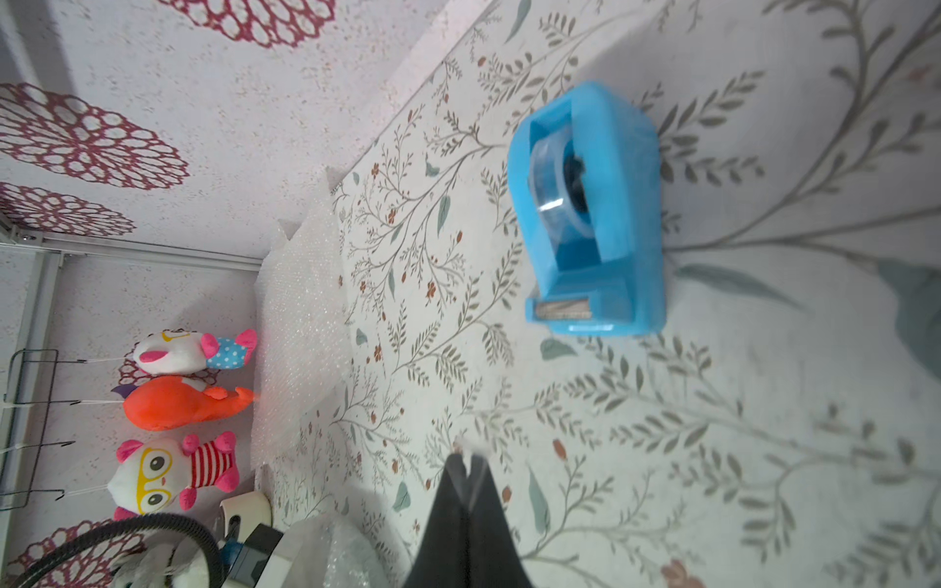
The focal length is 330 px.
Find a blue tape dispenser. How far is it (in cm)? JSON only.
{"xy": [583, 168], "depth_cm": 13.2}
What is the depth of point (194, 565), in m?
0.626
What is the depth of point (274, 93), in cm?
37.0
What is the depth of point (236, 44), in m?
0.315
